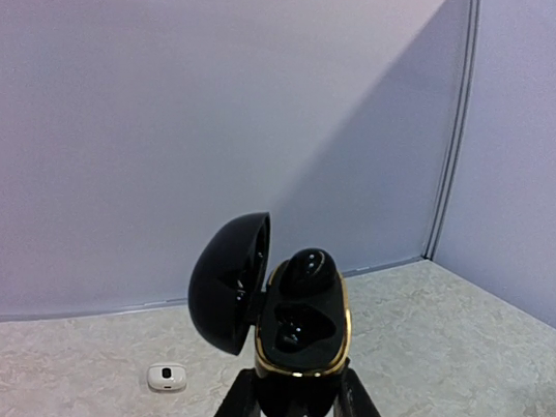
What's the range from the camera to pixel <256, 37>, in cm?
57.3 centimetres.
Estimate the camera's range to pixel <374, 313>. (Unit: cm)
67.9 centimetres.
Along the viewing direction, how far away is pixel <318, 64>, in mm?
651 millimetres.
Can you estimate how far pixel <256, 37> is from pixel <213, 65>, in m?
0.094 metres.
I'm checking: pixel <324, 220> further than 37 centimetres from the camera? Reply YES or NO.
YES.
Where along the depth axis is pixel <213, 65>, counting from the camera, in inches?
21.9 inches.
